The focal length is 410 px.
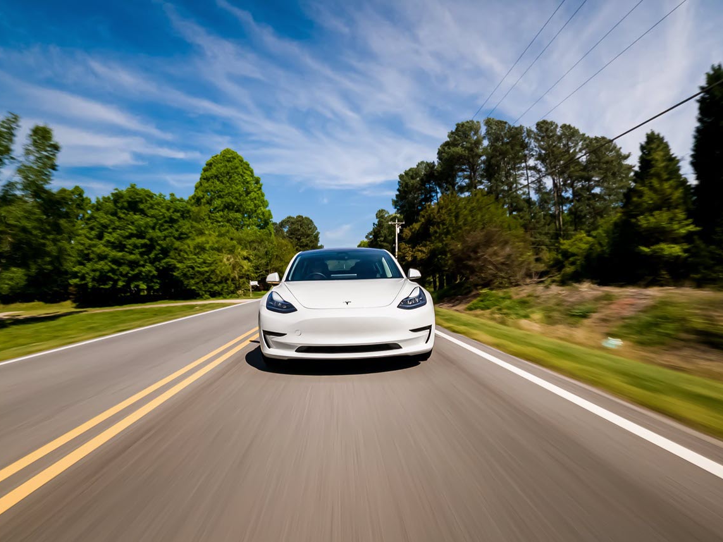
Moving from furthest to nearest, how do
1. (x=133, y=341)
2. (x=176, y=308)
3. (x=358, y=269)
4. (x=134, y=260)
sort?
(x=134, y=260)
(x=176, y=308)
(x=133, y=341)
(x=358, y=269)

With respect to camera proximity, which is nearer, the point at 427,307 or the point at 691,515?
the point at 691,515

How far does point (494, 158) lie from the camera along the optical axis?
2295 inches

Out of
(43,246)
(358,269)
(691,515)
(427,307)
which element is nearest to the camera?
(691,515)

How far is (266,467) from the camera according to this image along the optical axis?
2.59 m

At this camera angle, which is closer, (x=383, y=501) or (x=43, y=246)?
(x=383, y=501)

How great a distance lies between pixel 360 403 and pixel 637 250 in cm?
2973

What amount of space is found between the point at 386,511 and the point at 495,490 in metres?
0.66

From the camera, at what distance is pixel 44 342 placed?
32.3ft

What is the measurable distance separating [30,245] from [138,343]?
12.0 meters

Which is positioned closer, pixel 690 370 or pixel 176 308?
pixel 690 370

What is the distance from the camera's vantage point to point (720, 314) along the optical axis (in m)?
7.10

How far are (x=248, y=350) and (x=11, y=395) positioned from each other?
312 centimetres

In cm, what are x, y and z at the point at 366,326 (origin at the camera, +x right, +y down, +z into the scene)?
(5, 61, 449)

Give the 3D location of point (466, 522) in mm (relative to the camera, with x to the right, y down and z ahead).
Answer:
(507, 1228, 2017)

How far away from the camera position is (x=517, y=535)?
1920mm

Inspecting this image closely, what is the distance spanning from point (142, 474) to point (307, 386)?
207cm

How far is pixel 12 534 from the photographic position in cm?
189

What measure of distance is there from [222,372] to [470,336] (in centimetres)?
521

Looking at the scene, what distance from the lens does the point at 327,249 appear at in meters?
6.85

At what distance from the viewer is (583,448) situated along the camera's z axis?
2892 millimetres

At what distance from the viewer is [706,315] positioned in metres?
7.31

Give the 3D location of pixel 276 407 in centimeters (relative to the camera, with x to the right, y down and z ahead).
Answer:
(-80, 128, 378)
